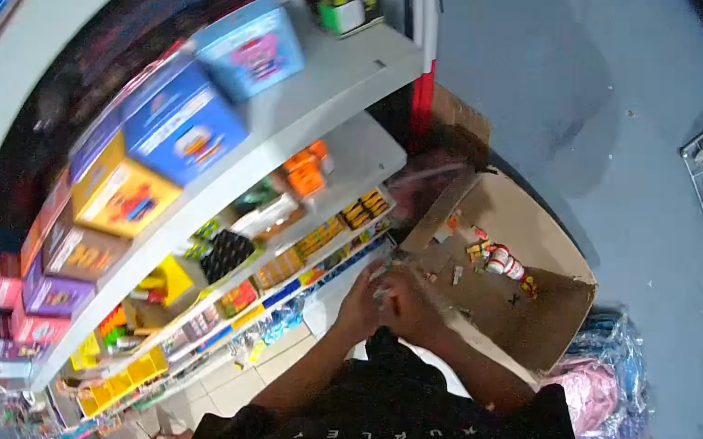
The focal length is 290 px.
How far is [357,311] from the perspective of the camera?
0.451 m

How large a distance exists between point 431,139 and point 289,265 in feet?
2.022

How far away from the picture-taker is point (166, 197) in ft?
0.738

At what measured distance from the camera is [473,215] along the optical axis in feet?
3.073

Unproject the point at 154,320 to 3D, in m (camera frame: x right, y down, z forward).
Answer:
(-0.357, 0.179, 0.404)

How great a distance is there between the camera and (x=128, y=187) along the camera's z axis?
183mm

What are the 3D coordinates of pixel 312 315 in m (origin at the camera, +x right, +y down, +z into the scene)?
(-0.176, 0.439, 1.248)

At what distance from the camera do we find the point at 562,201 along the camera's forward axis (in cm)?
64.6

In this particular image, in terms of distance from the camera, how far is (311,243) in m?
0.758

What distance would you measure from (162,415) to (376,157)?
206.1 cm

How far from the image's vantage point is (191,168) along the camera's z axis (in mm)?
221

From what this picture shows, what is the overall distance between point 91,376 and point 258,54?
745 millimetres

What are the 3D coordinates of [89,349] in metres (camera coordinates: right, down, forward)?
(-0.531, 0.254, 0.345)

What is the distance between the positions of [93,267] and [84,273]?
13 mm

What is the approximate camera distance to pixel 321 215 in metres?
0.506

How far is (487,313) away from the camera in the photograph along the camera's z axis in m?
0.878
